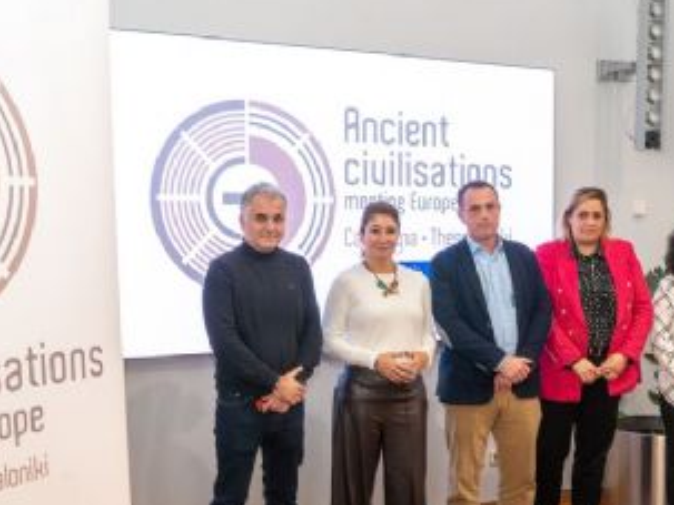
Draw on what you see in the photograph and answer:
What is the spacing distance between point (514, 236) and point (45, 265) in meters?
3.50

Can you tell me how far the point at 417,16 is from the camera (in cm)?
467

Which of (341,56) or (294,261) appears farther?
(341,56)

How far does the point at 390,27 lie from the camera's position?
181 inches

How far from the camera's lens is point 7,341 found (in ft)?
5.18

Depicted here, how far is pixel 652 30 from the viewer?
208 inches

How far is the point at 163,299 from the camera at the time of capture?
4016mm

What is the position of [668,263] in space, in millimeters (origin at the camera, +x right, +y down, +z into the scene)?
(1399, 50, 4101)

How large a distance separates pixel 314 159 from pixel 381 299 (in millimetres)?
1039

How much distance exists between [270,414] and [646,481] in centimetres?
229

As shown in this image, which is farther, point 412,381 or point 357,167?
point 357,167

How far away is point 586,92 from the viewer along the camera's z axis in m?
5.19

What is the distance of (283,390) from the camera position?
3276mm

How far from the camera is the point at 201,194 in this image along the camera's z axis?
13.4ft

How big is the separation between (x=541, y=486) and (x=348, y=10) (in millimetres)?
2295

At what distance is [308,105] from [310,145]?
18 centimetres

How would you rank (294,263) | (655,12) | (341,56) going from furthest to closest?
(655,12), (341,56), (294,263)

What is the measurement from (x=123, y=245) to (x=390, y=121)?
1408 mm

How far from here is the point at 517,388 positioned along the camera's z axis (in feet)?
12.3

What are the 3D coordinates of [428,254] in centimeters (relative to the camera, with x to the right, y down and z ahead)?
(43, 1, 461)

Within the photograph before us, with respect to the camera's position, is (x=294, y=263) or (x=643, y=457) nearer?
(x=294, y=263)

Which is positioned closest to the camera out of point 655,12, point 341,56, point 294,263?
point 294,263

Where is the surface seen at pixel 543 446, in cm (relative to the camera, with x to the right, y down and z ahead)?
(86, 81, 399)
